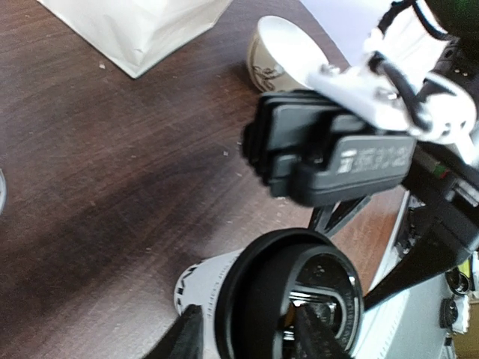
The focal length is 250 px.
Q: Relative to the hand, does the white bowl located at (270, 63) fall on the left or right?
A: right
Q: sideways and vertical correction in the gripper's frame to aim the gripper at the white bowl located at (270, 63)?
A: 2.2 cm to the right; 10.5 cm up
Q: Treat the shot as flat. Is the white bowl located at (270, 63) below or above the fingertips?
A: above
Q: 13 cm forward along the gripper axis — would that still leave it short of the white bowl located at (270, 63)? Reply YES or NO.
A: YES
